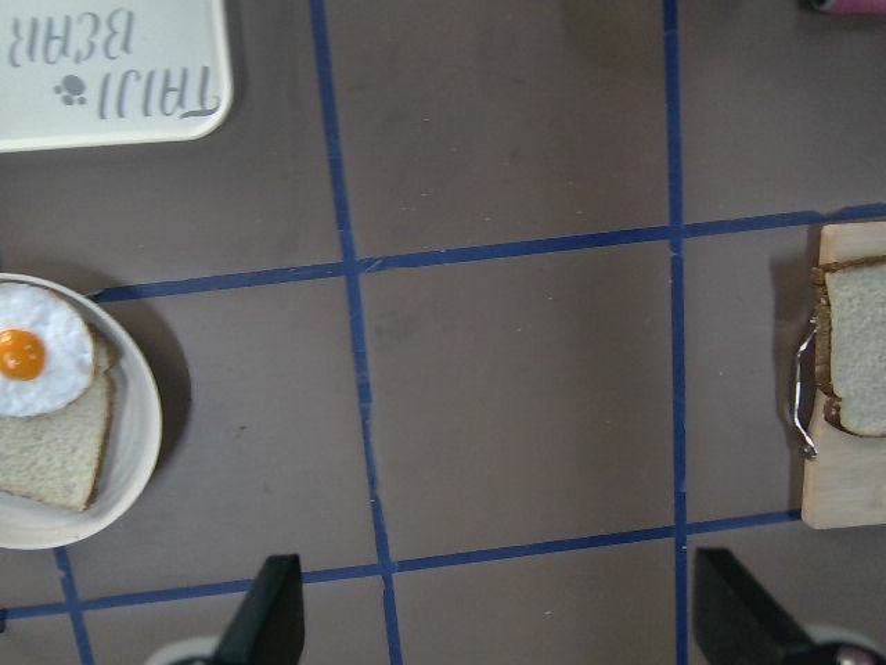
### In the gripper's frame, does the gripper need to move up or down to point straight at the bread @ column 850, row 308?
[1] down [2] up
2

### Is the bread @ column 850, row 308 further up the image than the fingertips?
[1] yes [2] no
1

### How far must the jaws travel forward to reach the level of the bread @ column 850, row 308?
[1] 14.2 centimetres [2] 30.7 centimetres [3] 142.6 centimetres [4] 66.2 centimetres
2

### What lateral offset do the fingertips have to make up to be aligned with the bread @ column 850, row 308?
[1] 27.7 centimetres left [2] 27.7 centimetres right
2

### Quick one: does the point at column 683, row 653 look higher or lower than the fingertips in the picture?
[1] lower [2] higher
1

